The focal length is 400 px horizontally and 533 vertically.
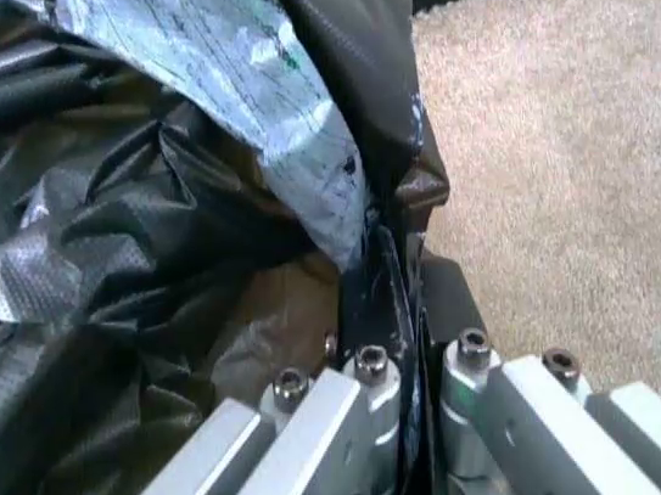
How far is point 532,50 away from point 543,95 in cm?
5.3

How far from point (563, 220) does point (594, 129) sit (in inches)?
3.49

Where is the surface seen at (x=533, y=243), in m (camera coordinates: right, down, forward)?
(0.180, -0.002, 0.343)

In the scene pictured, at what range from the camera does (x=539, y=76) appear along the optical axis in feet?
1.359

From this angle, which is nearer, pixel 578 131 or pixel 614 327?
pixel 614 327

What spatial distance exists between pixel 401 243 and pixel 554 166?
0.318m

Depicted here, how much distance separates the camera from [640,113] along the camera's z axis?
0.365m

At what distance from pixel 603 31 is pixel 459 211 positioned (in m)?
0.232

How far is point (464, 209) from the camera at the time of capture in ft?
1.227

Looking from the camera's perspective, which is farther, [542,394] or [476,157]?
[476,157]

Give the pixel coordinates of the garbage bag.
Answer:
[143, 224]

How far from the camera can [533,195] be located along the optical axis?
0.362 m

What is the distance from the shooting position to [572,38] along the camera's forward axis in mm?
422

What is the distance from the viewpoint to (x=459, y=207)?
0.376 meters

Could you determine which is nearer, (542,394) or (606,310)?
(542,394)

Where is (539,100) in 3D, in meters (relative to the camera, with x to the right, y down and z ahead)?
(0.218, -0.115, 0.402)

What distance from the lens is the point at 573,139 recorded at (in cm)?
37.4

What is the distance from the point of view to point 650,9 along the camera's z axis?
0.408 m
